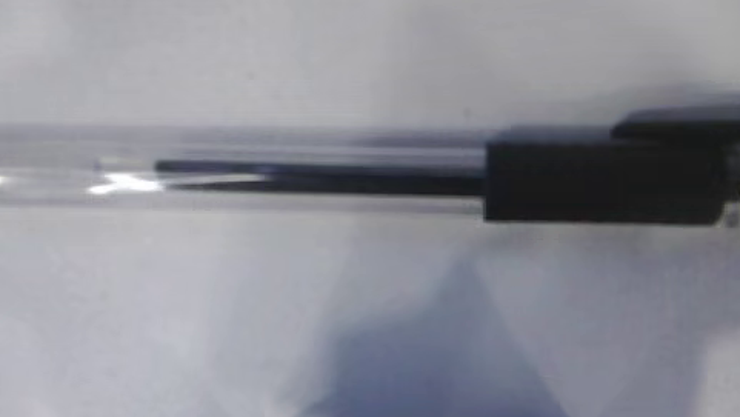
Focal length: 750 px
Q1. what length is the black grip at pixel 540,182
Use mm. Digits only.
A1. 30

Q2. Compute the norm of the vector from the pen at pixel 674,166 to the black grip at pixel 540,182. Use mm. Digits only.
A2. 17

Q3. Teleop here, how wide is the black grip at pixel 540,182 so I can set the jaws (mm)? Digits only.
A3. 10

